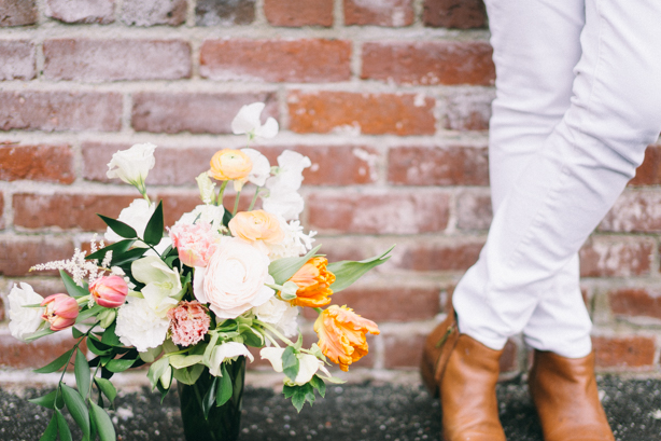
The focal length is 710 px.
Weighing the brown leather ankle boot at column 467, row 398 against the dark green vase for camera distance, the nearer is the dark green vase.
Measured across, the bouquet comes to 40.1 centimetres.
The longest side of the red brick at column 276, row 60 is approximately 22.9 centimetres.
The camera sees the red brick at column 276, row 60 at a depth of 110.2 centimetres.
